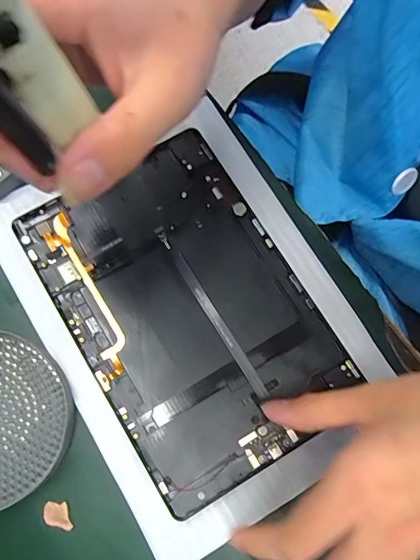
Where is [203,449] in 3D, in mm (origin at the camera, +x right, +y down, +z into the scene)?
(-4, 113, 275)

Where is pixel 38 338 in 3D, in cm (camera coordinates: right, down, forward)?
(-11.8, 4.1, 28.9)

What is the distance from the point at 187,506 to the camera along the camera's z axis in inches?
10.32

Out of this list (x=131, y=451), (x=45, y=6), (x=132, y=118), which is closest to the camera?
(x=45, y=6)

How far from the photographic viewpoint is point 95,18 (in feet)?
0.560

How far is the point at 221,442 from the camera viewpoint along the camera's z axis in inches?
10.91

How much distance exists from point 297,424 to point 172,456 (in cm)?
8.7

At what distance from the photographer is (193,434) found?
0.278 m

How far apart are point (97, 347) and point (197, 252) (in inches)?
3.90

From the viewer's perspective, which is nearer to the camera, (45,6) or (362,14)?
(45,6)

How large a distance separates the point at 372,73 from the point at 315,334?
0.166 m

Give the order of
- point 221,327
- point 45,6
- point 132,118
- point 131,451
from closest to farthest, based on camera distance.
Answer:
1. point 45,6
2. point 132,118
3. point 131,451
4. point 221,327

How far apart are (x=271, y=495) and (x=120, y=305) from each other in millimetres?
162

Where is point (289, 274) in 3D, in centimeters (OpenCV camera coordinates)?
(5.6, -0.2, 31.4)

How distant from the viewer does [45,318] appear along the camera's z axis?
0.295 m

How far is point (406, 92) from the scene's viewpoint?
0.902 ft

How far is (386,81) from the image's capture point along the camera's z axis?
27.4 centimetres

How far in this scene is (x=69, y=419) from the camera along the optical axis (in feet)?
0.891

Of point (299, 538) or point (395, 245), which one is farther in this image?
point (395, 245)

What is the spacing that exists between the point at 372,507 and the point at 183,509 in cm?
12.3

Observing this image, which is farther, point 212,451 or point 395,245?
point 395,245

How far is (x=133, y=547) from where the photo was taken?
256 mm

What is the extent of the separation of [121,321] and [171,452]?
95 mm
